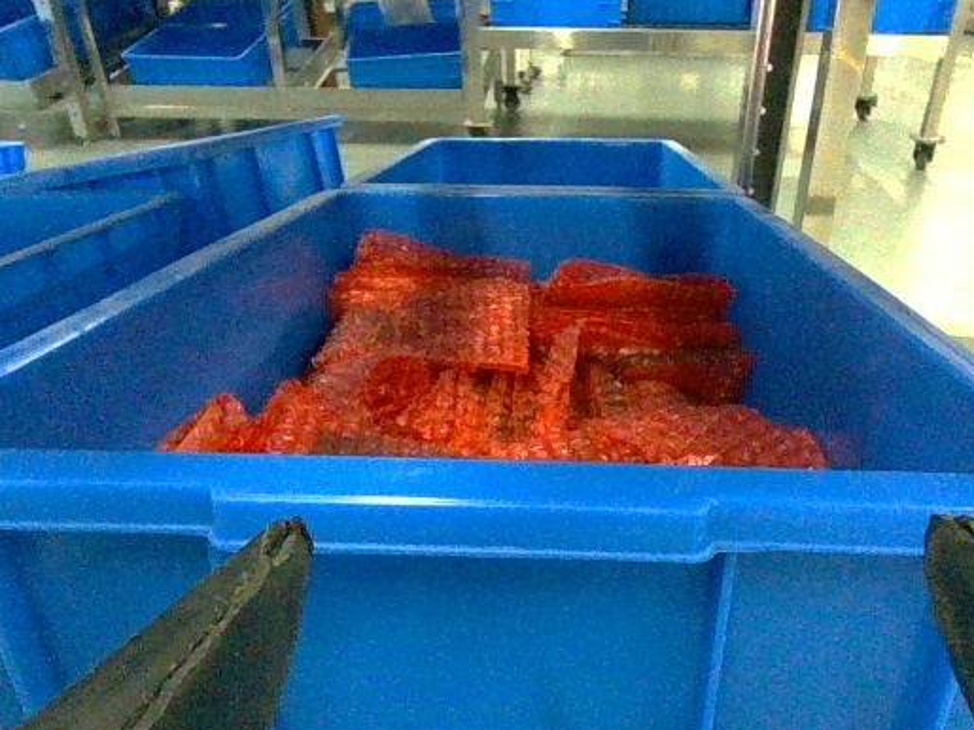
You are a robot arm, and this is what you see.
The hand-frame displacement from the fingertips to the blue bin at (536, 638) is 1.2cm left, 10.2cm down and 7.4cm forward.
